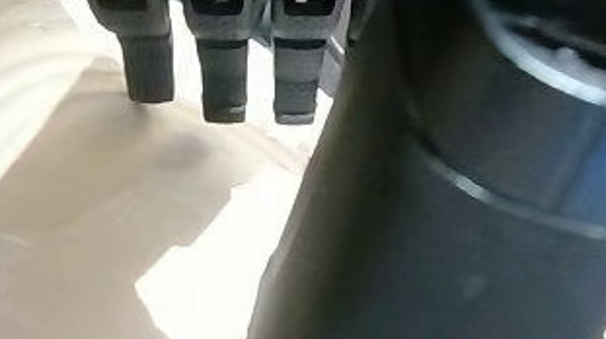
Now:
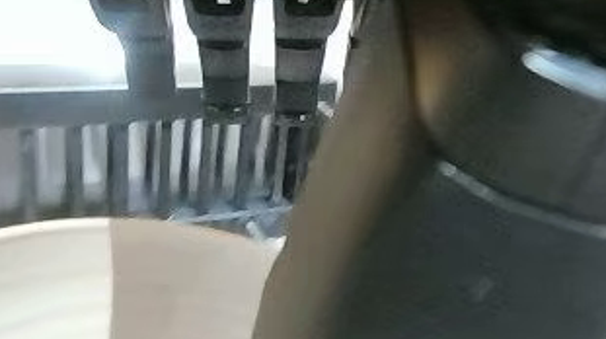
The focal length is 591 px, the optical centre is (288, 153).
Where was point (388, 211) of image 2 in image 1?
on the gripper
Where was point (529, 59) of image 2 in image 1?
on the gripper
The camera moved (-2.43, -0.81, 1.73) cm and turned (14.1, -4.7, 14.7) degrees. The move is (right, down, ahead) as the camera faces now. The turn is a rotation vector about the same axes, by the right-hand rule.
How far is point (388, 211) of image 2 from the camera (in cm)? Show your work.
In image 1: it moves with the camera, so can't triangulate
Depth ≈ 5.8 cm
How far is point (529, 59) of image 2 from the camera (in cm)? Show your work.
In image 1: it moves with the camera, so can't triangulate
Depth ≈ 5.0 cm
